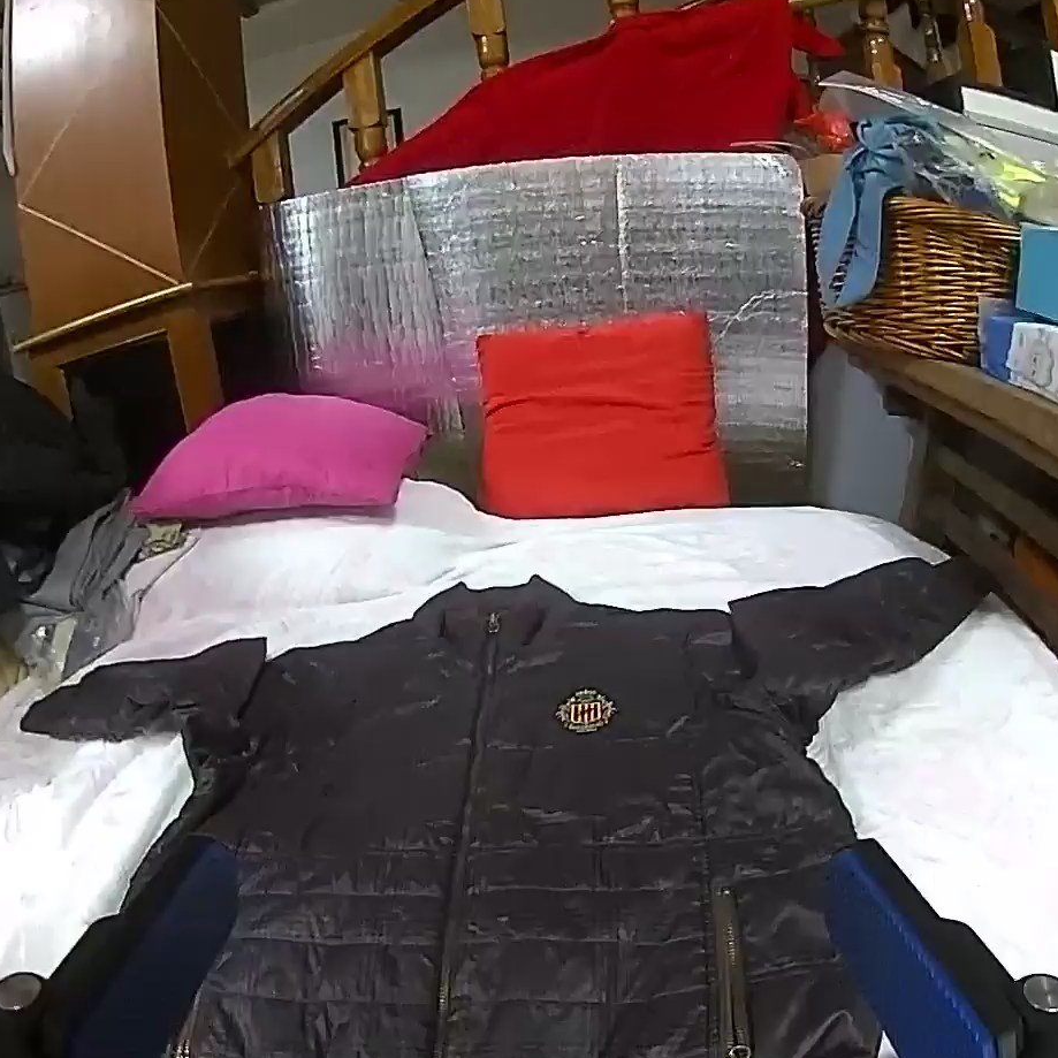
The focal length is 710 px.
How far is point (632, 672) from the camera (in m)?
0.623
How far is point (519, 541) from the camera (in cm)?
95.9
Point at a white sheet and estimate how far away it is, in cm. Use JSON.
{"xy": [974, 762], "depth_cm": 48.9}
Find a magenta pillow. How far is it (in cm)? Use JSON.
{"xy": [278, 450], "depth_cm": 90.2}
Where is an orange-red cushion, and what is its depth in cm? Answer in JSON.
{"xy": [603, 413], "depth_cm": 111.4}
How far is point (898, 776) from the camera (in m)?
0.492
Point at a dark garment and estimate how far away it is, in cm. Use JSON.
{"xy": [533, 1011], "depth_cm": 36.4}
